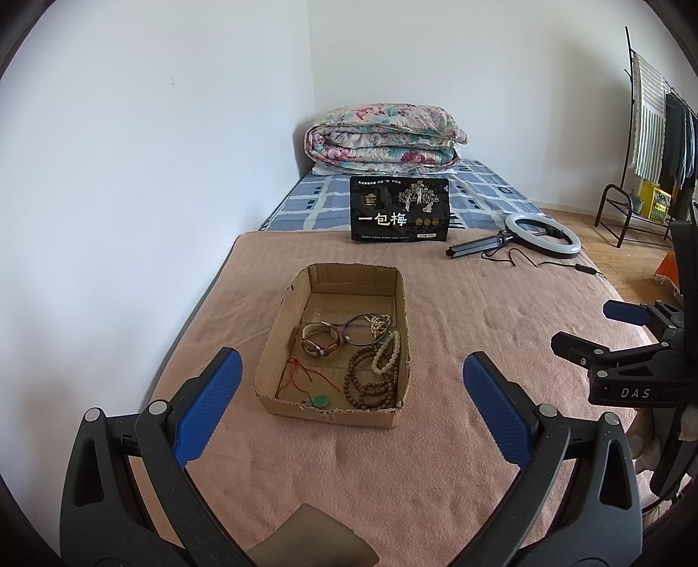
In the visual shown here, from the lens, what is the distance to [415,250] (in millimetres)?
600

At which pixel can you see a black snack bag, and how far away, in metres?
[399,210], 0.601 metres

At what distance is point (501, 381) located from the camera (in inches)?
3.29

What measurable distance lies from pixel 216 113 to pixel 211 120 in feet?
0.103

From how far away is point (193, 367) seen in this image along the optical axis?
0.356 metres

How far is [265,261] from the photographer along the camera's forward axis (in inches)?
23.35

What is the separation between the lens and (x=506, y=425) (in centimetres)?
7.0

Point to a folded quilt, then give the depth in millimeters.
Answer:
(384, 138), 1087 millimeters

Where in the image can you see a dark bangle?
(363, 328)

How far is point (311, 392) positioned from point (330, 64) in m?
1.673

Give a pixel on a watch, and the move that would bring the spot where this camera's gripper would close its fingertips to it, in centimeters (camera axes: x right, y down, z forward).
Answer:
(321, 339), offset (-4.3, 6.4, 27.2)

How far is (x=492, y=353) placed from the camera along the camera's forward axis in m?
0.355

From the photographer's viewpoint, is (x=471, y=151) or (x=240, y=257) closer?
(x=240, y=257)

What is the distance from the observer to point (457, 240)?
629mm

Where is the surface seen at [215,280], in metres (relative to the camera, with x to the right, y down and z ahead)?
(-0.301, 0.013, 0.552)

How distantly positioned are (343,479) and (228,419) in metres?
0.167

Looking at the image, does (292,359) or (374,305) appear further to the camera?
(374,305)

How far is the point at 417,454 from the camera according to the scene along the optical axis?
9.97 inches

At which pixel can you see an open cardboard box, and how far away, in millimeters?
[279,340], 360 millimeters

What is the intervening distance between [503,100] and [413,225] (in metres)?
1.454

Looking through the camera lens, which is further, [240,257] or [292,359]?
[240,257]

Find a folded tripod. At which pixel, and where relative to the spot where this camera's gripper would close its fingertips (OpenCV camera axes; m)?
(480, 246), offset (0.303, -0.101, 0.442)

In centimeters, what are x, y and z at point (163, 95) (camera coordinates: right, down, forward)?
(-32.8, -31.6, 30.8)
